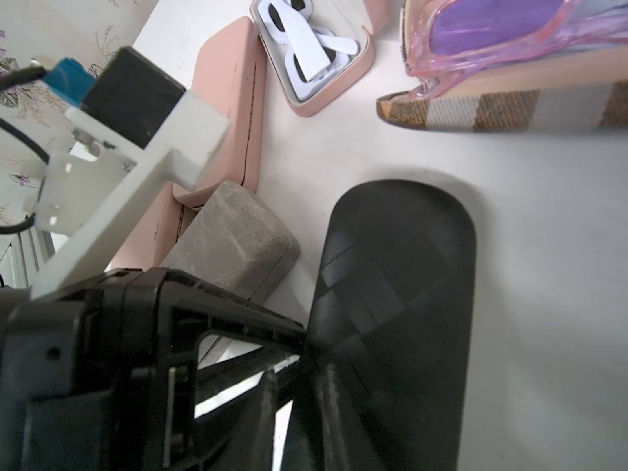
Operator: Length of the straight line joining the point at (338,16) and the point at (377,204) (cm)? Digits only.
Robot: 15.2
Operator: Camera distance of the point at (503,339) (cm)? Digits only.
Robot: 11.4
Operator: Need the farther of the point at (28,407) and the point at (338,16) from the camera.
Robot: point at (338,16)
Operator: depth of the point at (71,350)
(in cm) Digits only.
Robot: 6.0
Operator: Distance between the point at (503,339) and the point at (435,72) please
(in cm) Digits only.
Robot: 11.8
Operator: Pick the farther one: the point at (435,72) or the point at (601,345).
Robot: point at (435,72)
